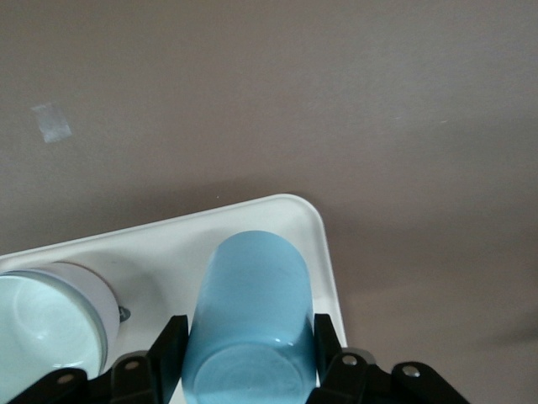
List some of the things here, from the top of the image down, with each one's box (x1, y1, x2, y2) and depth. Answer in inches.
- clear tape piece: [31, 103, 72, 143], 10.6 in
- white tray: [0, 194, 346, 367], 11.5 in
- white mug: [0, 263, 119, 403], 11.0 in

